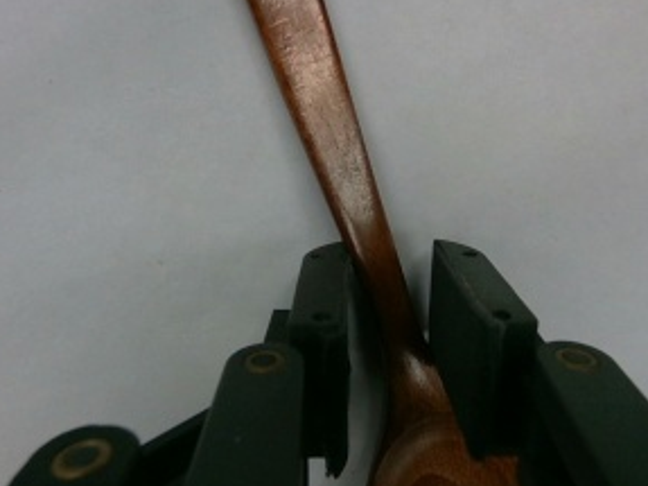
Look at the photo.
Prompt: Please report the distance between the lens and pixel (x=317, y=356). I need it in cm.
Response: 7

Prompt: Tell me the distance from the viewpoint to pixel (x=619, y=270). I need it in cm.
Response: 11

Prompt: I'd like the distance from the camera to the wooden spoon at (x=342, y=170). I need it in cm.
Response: 9

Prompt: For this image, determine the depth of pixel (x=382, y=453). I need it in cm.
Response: 9

